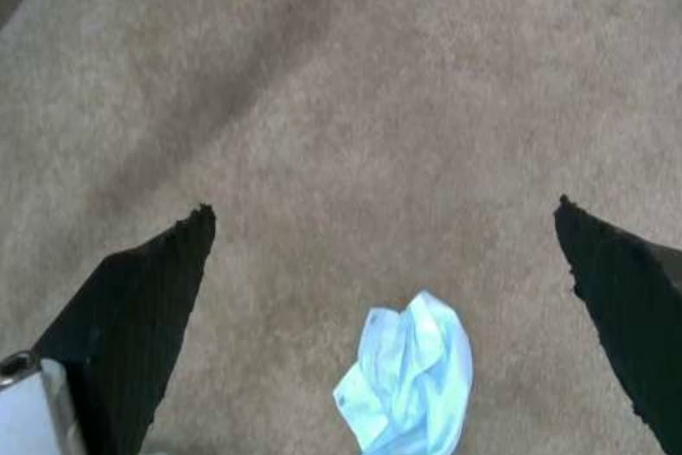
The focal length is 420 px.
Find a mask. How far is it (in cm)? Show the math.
Pixel: (409, 392)
Edges: (339, 410), (473, 373)
Apparent size = sqrt((473 - 339)**2 + (410 - 373)**2) = 139 px
Physical size ~ 11.3 cm
Distance from the camera = focal length * physical size / apparent size = 420 * 11.3 / 139 = 34.1 cm
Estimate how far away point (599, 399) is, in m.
0.29
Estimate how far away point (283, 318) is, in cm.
38.7
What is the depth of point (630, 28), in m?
0.30
